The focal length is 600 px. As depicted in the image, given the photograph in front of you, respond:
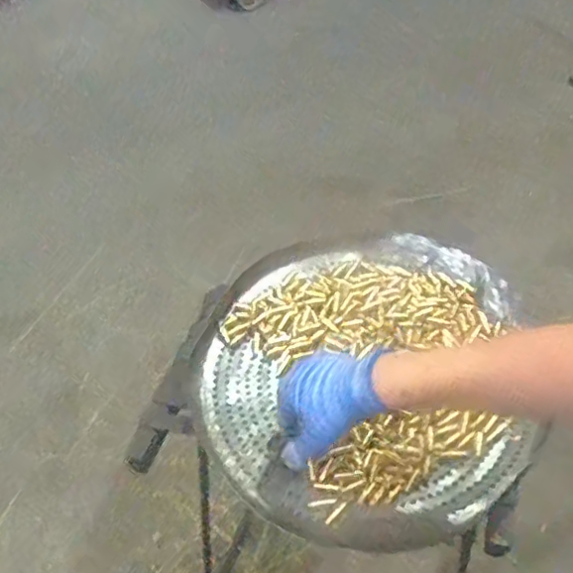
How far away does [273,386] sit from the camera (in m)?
0.680

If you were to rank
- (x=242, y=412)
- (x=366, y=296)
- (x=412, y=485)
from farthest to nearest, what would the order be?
(x=366, y=296), (x=242, y=412), (x=412, y=485)

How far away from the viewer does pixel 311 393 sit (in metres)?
0.523

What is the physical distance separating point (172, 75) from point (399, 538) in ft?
1.794

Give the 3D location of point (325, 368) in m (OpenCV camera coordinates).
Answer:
(0.034, 0.072, 0.526)

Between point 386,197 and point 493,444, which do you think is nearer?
point 493,444

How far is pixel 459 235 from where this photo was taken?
0.748m

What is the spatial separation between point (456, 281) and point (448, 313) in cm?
6.5

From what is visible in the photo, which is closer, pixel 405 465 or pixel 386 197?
pixel 405 465

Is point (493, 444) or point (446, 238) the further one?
point (446, 238)

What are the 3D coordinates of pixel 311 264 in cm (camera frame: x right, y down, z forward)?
(3.3, -2.9, 79.2)

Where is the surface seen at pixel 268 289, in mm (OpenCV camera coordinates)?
(-23, 4, 756)

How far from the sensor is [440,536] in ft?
1.836

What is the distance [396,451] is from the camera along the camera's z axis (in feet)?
1.992

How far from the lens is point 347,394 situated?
49.7 centimetres

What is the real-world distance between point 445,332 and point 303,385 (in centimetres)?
22.5

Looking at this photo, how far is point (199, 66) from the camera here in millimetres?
672

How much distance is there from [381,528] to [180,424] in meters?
0.247

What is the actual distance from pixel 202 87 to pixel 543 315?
47.8 cm

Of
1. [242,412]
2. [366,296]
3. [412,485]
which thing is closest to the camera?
[412,485]

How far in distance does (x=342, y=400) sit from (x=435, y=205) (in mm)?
324

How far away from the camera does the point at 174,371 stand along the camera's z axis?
2.265 ft

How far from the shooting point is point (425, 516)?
1.867ft
